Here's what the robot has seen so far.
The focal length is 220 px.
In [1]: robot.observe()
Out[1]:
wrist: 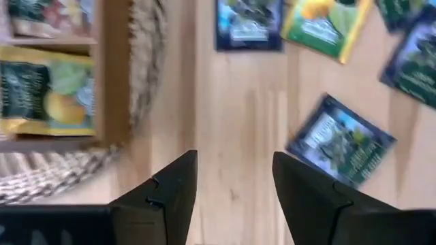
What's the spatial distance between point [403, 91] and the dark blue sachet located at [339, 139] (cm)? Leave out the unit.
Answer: 7.3
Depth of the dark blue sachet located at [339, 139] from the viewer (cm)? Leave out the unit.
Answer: 20.6
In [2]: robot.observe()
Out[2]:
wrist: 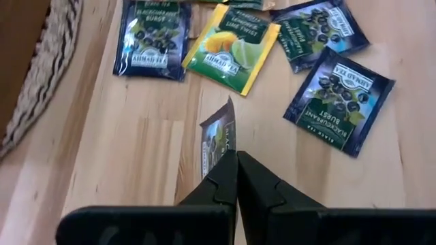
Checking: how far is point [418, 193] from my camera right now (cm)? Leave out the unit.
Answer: 16.7
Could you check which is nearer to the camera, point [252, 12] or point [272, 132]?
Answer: point [272, 132]
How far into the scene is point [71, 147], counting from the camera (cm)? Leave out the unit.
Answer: 18.7
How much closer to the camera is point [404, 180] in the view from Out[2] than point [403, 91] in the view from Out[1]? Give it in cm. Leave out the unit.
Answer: 3.3
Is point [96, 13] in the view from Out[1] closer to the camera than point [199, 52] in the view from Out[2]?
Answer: Yep.
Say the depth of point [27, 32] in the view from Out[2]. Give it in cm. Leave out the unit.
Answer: 20.1
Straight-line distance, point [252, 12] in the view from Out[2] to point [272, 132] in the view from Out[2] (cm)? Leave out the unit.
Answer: 11.9
